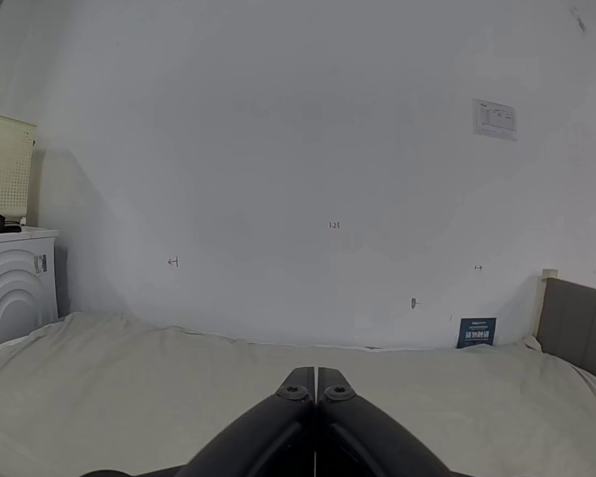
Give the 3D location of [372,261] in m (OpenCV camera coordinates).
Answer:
(0.285, 0.087, 1.158)

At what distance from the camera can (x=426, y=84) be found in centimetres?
109.8

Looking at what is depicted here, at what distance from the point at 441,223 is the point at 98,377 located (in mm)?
1275

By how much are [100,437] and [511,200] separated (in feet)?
5.11

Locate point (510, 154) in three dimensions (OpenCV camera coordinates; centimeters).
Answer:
(90.4, -35.7, 108.2)

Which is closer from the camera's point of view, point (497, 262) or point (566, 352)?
point (566, 352)

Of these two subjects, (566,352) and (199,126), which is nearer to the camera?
(566,352)

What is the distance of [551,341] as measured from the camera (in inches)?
35.13

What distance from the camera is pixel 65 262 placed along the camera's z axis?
4.217ft

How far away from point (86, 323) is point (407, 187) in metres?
1.36

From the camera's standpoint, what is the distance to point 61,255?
128.6 cm

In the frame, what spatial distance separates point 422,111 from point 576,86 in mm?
953

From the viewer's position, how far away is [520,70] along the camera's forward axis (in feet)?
3.43

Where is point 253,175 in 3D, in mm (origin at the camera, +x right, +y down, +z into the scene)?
(-173, -243, 1180)

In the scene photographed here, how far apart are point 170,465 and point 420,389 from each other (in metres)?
0.69

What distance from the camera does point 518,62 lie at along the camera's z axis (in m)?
1.04

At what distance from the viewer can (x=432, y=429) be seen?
1.936 ft

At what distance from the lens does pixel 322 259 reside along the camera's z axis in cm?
117.4

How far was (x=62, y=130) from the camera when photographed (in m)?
1.25

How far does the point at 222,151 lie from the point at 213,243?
36.6 cm

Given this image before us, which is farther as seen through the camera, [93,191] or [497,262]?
[93,191]
